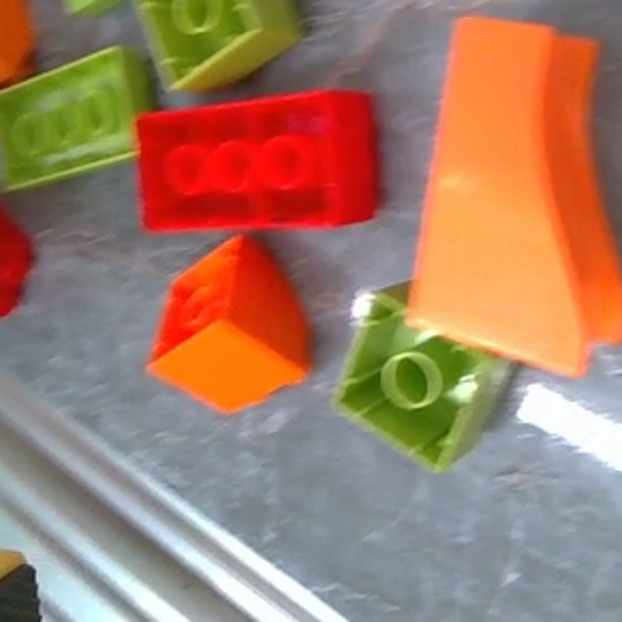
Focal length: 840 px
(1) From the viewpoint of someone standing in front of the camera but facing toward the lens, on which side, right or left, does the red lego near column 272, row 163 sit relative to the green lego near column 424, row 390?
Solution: right
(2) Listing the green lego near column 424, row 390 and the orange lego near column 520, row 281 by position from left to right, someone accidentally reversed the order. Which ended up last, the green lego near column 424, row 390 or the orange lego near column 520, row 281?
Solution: the green lego
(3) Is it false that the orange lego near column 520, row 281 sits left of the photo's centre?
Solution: yes
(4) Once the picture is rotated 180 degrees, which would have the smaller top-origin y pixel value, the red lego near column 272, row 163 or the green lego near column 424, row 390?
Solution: the green lego
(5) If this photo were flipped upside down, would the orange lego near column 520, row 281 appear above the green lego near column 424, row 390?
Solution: no
